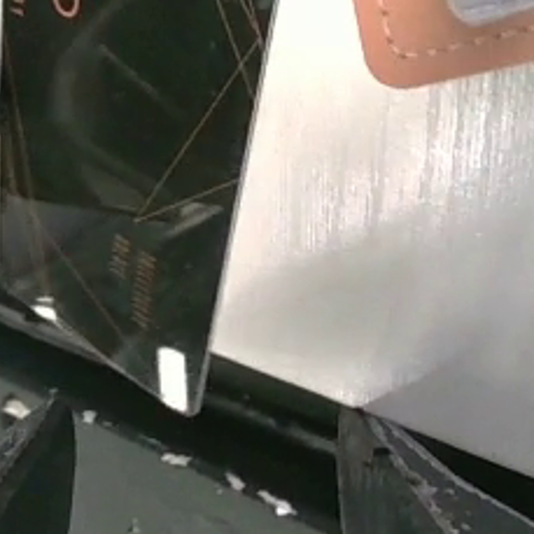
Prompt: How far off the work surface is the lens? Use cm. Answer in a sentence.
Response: The camera is at 10.0 cm.

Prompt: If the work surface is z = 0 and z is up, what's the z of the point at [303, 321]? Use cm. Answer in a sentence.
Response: Its height is 0.0 cm.

